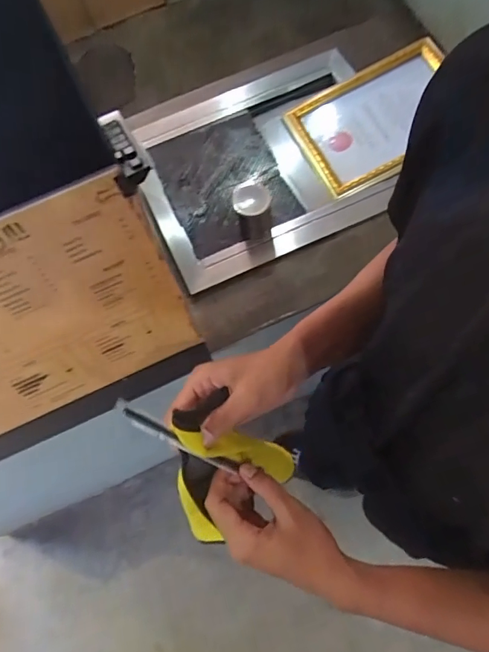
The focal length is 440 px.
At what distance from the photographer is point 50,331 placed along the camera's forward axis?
564mm

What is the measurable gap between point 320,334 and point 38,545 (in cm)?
151.7

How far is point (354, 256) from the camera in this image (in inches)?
33.05

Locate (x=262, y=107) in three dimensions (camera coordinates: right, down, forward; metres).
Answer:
(0.041, -0.492, 0.999)

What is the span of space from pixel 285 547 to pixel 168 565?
1.31 metres

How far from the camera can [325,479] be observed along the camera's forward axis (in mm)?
1485

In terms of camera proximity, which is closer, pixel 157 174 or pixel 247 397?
pixel 247 397

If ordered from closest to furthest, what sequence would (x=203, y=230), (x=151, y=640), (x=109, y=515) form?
(x=203, y=230) < (x=151, y=640) < (x=109, y=515)

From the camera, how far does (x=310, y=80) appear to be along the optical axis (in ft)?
3.29

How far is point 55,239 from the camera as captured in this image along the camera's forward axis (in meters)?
0.48

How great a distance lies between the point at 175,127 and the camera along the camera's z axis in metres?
0.98

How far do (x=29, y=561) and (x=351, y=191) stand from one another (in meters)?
1.54

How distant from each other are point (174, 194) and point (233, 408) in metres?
0.63

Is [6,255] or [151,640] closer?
[6,255]

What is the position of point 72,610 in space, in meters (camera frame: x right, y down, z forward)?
(-0.565, 0.931, 1.457)

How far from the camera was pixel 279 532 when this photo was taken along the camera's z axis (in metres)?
0.40

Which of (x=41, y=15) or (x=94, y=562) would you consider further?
(x=94, y=562)

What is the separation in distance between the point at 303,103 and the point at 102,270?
68.2cm

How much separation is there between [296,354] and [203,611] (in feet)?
4.44

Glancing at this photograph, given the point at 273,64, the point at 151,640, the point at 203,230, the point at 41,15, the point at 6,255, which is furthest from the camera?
the point at 151,640

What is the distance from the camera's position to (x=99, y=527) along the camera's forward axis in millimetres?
1560

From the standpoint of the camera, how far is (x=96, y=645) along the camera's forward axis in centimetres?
142.6

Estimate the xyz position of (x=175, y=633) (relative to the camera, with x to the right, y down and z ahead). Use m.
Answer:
(-0.220, 0.977, 1.413)
